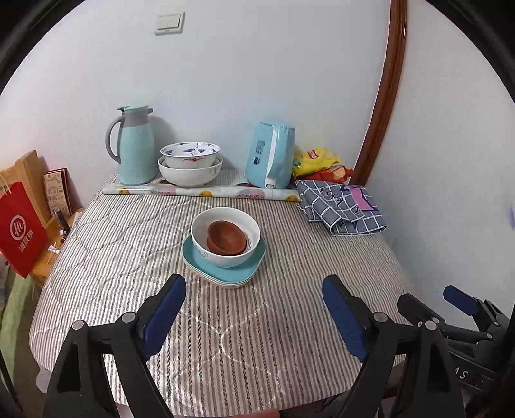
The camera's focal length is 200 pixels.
Input: Is the white bowl at pixel x=242, y=219 too broad to fit between fingers with a 10 inches opening? Reply YES or NO.
Output: NO
Input: Fingers open to 3 inches. Is the pale blue jug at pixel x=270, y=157 too wide for them? Reply YES or NO.
Output: YES
Input: Relative to where the small brown bowl at pixel x=226, y=238 is in the frame, is the pale blue jug up or down?
Output: up
Input: From where the camera sits, is the small brown bowl at pixel x=226, y=238 farther or closer than the pale blue jug?
Output: closer
